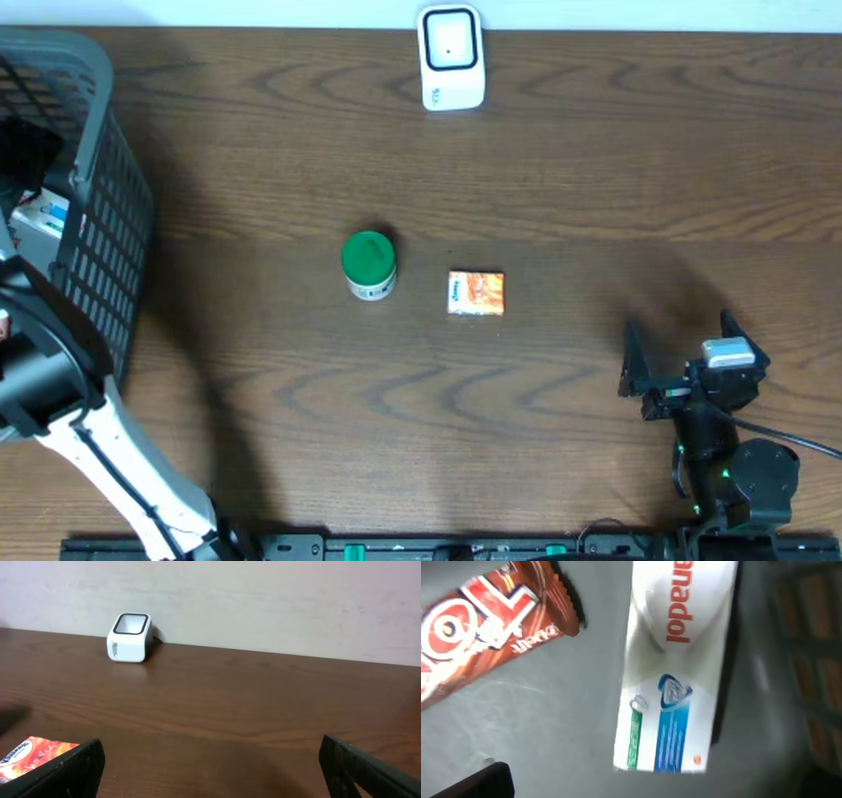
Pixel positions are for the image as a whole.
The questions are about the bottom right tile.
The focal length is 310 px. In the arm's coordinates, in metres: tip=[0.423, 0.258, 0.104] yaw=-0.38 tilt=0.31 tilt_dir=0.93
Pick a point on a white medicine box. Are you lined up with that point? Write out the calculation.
White medicine box: pixel (675, 643)
Spot straight below the gripper: (641, 720)
Error right in the image ≈ 0.015 m
Error up in the image ≈ 0.038 m
Image right, in the arm's axes = (cos(yaw), sin(yaw)) = (cos(-0.38), sin(-0.38)) = (0.929, -0.371)
Image up, in the arm's axes = (-sin(yaw), cos(yaw)) = (0.371, 0.929)
Move = error right · image right + error up · image up = 0.015 · (0.929, -0.371) + 0.038 · (0.371, 0.929) = (0.028, 0.030) m
New position = tip + move = (0.423, 0.258) + (0.028, 0.030) = (0.451, 0.288) m
Length of the move = √(0.028² + 0.030²) = 0.041 m
Lined up (within 0.02 m)? 0.041 ≥ 0.02, so no
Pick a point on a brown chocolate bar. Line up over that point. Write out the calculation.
Brown chocolate bar: pixel (450, 643)
Spot straight below the gripper: (641, 720)
Error right in the image ≈ -0.091 m
Error up in the image ≈ 0.037 m
Image right, in the arm's axes = (cos(yaw), sin(yaw)) = (cos(-0.38), sin(-0.38)) = (0.929, -0.371)
Image up, in the arm's axes = (-sin(yaw), cos(yaw)) = (0.371, 0.929)
Move = error right · image right + error up · image up = -0.091 · (0.929, -0.371) + 0.037 · (0.371, 0.929) = (-0.071, 0.068) m
New position = tip + move = (0.423, 0.258) + (-0.071, 0.068) = (0.352, 0.326) m
Length of the move = √((-0.071)² + 0.068²) = 0.098 m
Lined up to begin with (within 0.02 m)? 0.098 ≥ 0.02, so no
